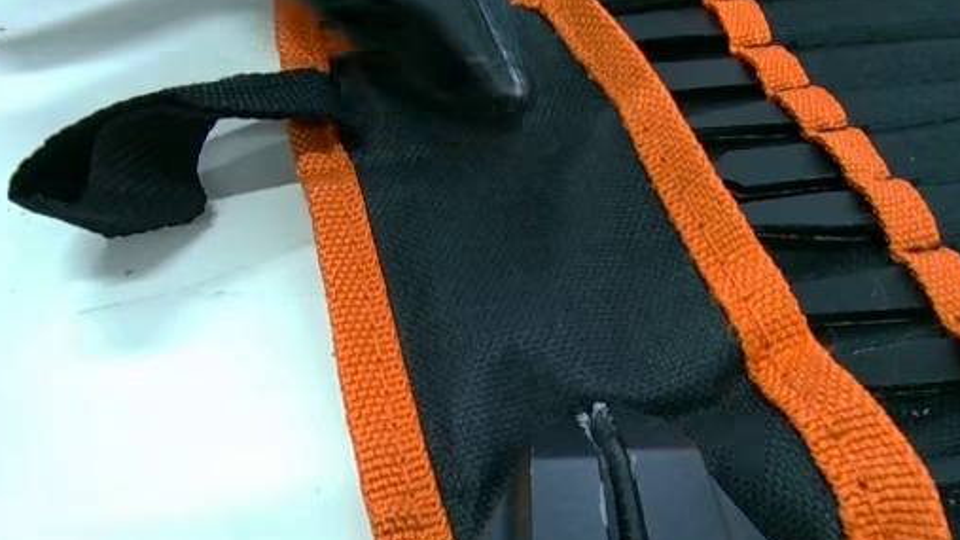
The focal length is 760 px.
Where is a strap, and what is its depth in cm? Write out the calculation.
Pixel: (116, 175)
Edge pixels: (160, 91), (192, 218)
Size in the image = √((192 − 160)² + (218 − 91)²) = 131 px
True size ≈ 2.0 cm
Distance = focal length × true size ÷ size in the image = 760 × 2.0 ÷ 131 = 11.6 cm
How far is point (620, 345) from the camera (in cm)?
10.9
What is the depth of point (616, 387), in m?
0.105
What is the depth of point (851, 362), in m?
0.109
